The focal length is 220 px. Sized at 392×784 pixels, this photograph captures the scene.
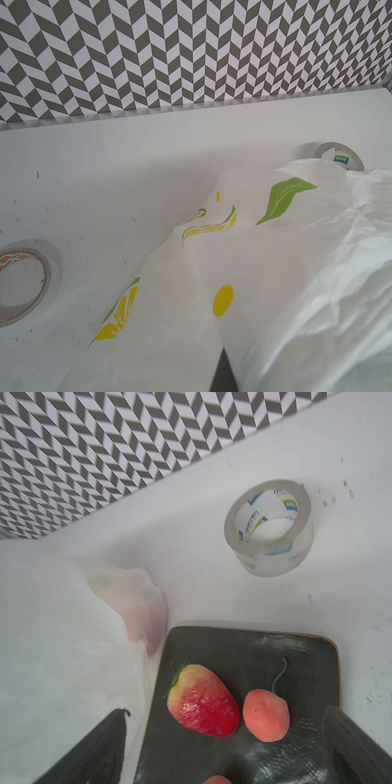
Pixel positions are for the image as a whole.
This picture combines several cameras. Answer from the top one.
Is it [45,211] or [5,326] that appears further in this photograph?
[45,211]

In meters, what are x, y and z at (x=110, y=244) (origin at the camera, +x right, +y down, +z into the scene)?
(-0.127, 0.073, 0.359)

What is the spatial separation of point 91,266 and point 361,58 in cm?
76.0

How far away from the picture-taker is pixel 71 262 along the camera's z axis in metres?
0.346

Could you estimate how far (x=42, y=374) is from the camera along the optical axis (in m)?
0.282

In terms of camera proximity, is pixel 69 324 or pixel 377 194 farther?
pixel 69 324

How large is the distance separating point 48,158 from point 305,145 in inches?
20.00

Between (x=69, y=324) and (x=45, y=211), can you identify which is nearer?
(x=69, y=324)

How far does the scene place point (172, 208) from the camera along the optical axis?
15.46 inches

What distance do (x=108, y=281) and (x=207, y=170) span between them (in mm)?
243

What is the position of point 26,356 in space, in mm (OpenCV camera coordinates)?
(-202, 182, 292)

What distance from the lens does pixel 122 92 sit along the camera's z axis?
0.484 metres

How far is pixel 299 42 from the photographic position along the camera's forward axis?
475 mm

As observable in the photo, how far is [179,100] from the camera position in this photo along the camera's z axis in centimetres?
52.2

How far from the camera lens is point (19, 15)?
0.369 m

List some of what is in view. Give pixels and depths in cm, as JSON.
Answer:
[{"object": "paper tape roll", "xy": [9, 283], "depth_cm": 33.3}]

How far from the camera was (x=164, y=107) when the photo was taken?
1.716 ft

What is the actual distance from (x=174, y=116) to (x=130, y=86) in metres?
0.095
